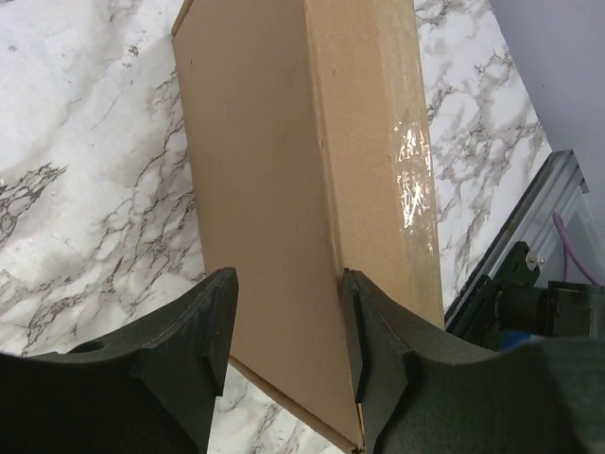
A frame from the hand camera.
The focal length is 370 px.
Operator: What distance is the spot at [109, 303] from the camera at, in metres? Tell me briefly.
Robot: I'd say 0.271 m.
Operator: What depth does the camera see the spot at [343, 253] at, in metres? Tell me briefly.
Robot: It's roughly 0.154 m from the lens.
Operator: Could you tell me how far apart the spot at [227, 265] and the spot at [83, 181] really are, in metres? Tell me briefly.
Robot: ~0.120 m
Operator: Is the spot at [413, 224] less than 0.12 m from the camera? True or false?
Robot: False.
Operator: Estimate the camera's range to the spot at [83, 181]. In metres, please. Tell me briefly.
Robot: The spot at [83, 181] sits about 0.263 m away.
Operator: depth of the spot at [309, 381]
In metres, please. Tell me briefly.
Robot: Around 0.184 m.
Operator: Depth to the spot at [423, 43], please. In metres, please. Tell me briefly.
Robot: It's 0.444 m away.
